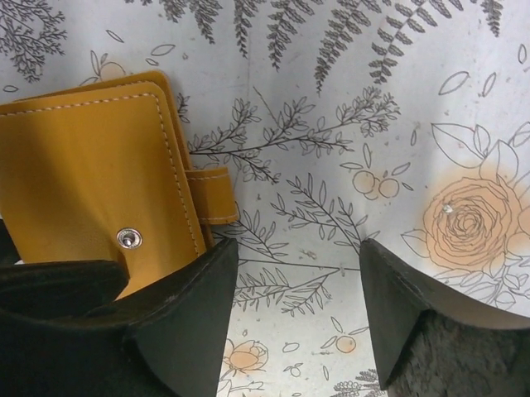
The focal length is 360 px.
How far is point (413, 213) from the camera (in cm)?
14.8
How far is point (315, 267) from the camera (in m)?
0.155
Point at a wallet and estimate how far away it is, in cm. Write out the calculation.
Position in the image: (102, 194)
Endpoints: (3, 221), (183, 136)
Size in the image = √((183 - 3)² + (221 - 136)²) = 199 px
Physical size ≈ 7.2 cm
Depth = focal length · physical size / size in the image = 360 · 7.2 / 199 = 13.0 cm
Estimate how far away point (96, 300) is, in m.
0.121
